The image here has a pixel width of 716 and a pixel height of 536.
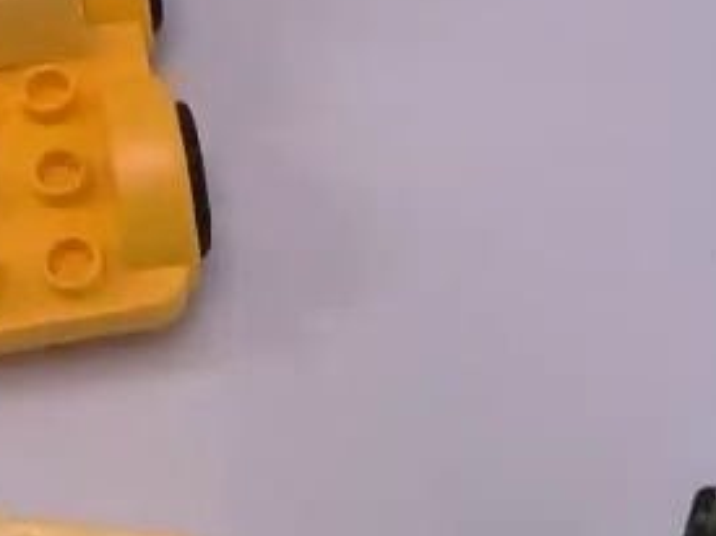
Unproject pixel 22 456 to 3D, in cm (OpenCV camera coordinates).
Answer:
(-5.3, 3.0, 15.9)

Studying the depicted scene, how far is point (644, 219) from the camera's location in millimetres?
193

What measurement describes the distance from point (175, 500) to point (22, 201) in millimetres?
53

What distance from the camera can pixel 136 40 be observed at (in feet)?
0.56

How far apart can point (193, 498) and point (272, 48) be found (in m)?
0.09

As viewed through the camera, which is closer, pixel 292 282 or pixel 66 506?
pixel 66 506

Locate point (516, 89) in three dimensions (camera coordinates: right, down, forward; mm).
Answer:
(30, -34, 202)

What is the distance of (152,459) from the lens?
0.531ft

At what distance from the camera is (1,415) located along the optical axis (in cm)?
16.1

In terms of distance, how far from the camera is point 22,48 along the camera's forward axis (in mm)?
161

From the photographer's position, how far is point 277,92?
0.19 meters

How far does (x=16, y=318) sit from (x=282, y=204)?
0.06 m

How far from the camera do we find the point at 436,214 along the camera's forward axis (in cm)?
18.8

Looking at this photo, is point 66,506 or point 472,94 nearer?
point 66,506

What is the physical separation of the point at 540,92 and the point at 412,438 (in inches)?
2.90

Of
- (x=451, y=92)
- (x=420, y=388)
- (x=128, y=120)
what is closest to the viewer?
(x=128, y=120)

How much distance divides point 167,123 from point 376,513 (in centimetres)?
6.8

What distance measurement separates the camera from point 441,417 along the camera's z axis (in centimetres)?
17.2

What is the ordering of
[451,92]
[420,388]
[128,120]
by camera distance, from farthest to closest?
1. [451,92]
2. [420,388]
3. [128,120]

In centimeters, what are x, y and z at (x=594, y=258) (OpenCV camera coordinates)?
(4.0, -0.2, 18.9)

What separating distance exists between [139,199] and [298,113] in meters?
0.05

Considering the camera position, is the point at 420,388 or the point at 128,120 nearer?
the point at 128,120

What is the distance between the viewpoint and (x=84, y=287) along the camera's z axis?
14.8cm
